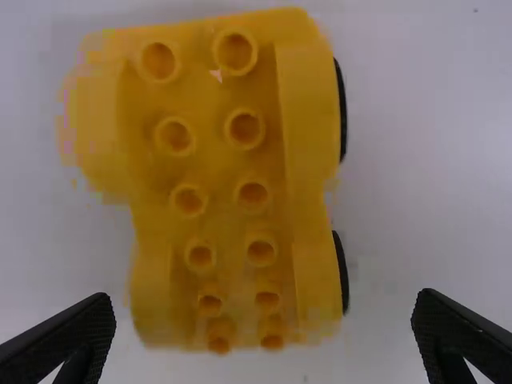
(1) Is the arm lined up on the yellow block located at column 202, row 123, give or take 1.5 inches? True or false?
Solution: False.
